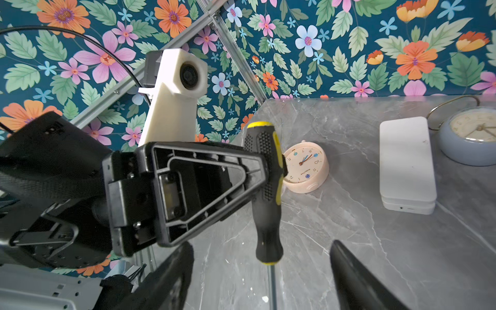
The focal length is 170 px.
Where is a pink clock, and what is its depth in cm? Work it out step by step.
Location: (305, 166)
Endpoints: (306, 142), (306, 193)
Apparent size = 193 - 142 = 51 px
Actual size ~ 12.7 cm
Depth = focal length * actual size / apparent size = 170 * 12.7 / 51 = 42.3 cm
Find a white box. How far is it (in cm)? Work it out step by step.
Location: (406, 163)
Endpoints: (399, 119), (410, 212)
Apparent size = sqrt((410 - 399)**2 + (212 - 119)**2) = 94 px
Actual size ~ 15.1 cm
Depth = focal length * actual size / apparent size = 170 * 15.1 / 94 = 27.3 cm
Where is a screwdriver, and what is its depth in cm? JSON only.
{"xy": [266, 214], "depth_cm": 10.4}
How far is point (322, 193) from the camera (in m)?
0.39
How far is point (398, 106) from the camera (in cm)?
42.3
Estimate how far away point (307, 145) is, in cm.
45.8
